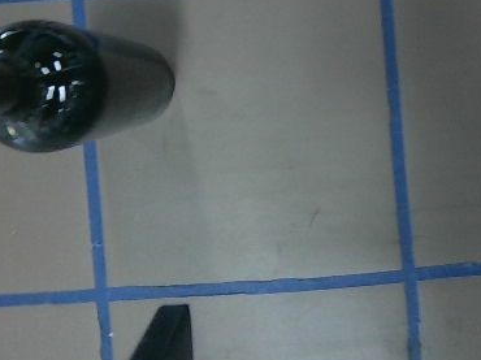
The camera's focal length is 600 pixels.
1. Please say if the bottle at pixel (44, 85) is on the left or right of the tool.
left
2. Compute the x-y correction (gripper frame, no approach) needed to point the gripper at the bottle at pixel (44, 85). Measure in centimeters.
left: 14.7, up: 5.1
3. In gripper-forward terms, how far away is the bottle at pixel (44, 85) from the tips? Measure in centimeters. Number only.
13.6
